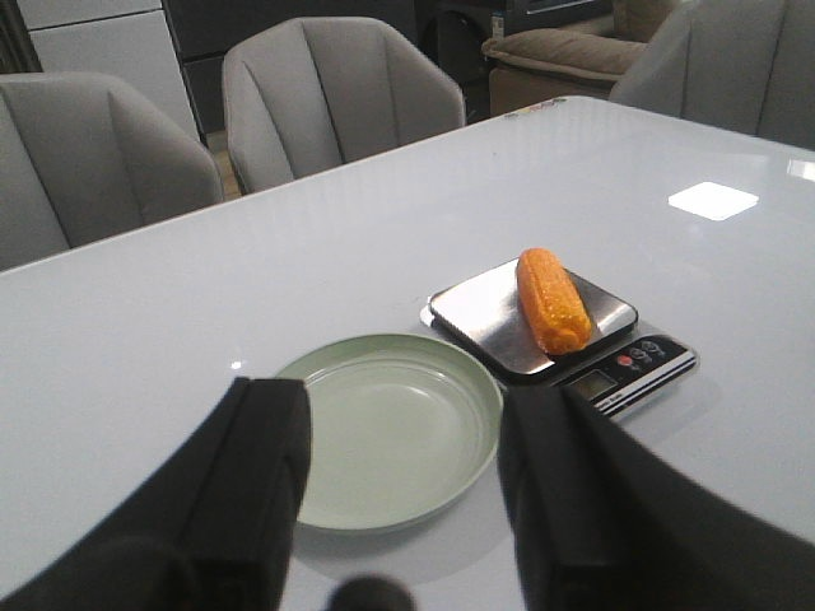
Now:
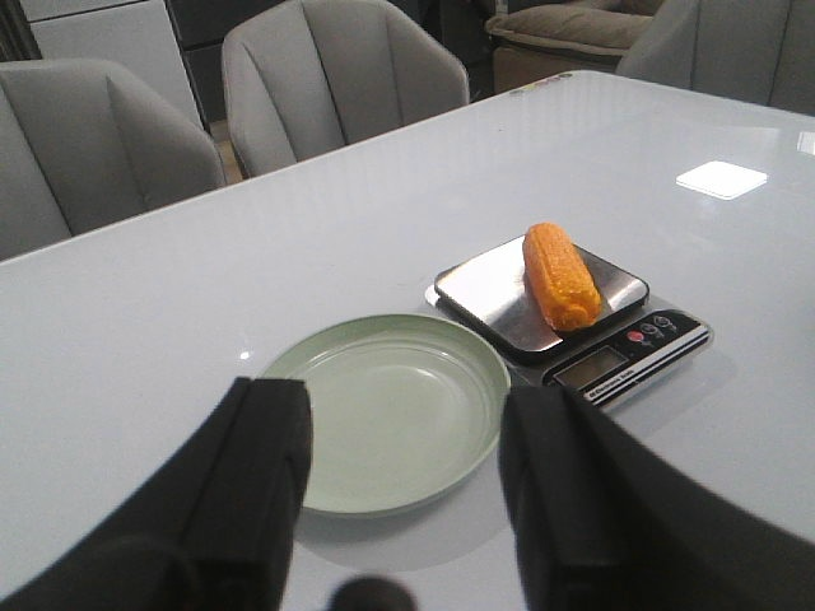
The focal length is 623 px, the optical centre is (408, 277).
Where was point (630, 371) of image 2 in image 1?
[620, 394]
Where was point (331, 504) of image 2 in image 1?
[328, 521]
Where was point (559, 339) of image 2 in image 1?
[550, 361]
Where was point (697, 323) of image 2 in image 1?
[684, 349]
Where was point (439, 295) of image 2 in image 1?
[434, 316]
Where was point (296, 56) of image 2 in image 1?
[295, 74]
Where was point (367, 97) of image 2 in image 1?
[364, 116]
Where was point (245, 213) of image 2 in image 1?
[243, 229]
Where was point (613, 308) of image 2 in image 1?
[602, 333]
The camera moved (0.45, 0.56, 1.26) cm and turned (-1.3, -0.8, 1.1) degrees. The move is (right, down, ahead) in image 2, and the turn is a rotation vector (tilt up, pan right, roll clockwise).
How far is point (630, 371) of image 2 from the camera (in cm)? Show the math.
In image 1: (620, 394)
Lens distortion: small
With the camera's turn undone = (620, 394) rotated by (1.3, 0.8, -1.1) degrees = (631, 376)
Shift in y = 376 - 371 = 5 px, too small to triangulate
Estimated depth ≈ 45.2 cm
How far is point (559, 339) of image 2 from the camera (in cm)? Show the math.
In image 1: (550, 361)
Lens distortion: small
With the camera's turn undone = (550, 361) rotated by (1.3, 0.8, -1.1) degrees = (560, 344)
Shift in y = 344 - 339 = 5 px, too small to triangulate
Estimated depth ≈ 46.9 cm
